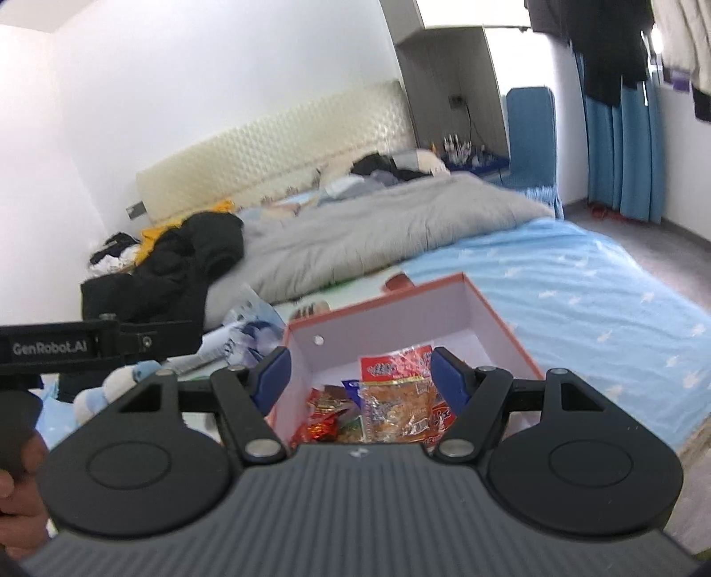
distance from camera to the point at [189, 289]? ~82.8 cm.
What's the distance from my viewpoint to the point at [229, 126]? ~181.1 cm.
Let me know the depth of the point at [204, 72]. ~162.8 cm.
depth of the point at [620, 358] ~38.0 cm.
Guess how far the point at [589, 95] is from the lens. ~91.8 cm.
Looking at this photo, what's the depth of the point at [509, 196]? ~90.5 cm.
